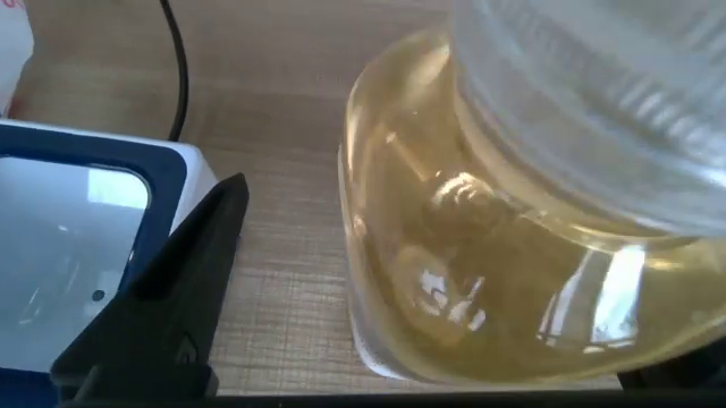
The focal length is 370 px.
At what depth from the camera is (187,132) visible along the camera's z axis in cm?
20.8

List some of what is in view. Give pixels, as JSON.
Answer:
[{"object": "cap", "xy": [590, 102]}]

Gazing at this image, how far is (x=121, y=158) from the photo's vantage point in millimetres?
114

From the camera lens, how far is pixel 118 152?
0.114 metres

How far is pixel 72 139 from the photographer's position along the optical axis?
117 millimetres

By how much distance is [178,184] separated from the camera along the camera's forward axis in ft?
0.362

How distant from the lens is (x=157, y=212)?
0.106m
